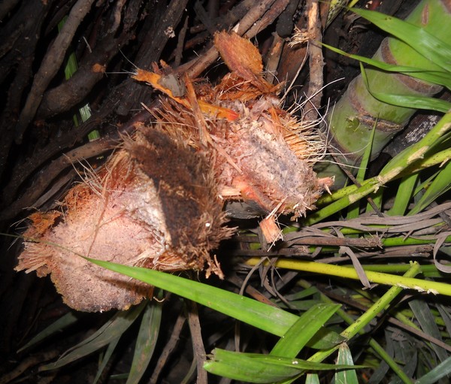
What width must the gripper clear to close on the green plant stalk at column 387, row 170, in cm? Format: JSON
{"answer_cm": 1.3}
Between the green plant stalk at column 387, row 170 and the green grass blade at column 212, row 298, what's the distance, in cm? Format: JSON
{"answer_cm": 20.6}
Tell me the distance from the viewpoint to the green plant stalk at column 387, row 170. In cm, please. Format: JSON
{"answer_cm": 47.2}
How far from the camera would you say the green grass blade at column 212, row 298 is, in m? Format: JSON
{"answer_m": 0.389}
